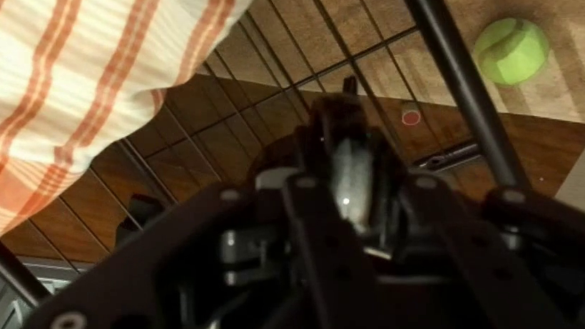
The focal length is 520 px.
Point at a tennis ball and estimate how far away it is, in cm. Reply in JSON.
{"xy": [511, 52], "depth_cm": 49.0}
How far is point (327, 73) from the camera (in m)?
0.563
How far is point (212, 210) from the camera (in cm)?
11.4
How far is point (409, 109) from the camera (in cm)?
57.7
